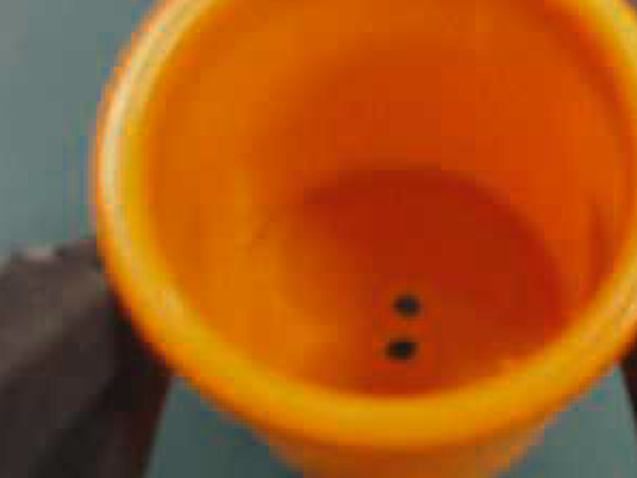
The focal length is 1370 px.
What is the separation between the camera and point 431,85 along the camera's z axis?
154 millimetres

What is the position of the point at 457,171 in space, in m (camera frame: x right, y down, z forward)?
(0.017, -0.008, 0.164)

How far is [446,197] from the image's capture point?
16.6cm

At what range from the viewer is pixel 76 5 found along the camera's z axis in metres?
0.218

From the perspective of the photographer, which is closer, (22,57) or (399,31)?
(399,31)

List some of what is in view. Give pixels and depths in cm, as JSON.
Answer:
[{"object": "cup", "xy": [384, 181], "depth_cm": 16.6}]

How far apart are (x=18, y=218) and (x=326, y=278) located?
58 millimetres

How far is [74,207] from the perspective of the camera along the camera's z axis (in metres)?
0.206

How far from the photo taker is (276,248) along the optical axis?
16.6 cm

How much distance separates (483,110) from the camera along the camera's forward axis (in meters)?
0.155

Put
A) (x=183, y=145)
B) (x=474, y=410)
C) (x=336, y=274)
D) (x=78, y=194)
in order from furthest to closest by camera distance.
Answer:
(x=78, y=194), (x=336, y=274), (x=183, y=145), (x=474, y=410)

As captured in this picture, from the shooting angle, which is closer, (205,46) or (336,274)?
(205,46)

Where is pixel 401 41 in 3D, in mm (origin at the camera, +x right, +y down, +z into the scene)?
(9, -22, 149)

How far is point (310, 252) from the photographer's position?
0.551 feet

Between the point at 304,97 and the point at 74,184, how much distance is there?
0.064 metres

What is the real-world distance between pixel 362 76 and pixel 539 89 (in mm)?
21

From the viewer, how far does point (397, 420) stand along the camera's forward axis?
11.3 centimetres
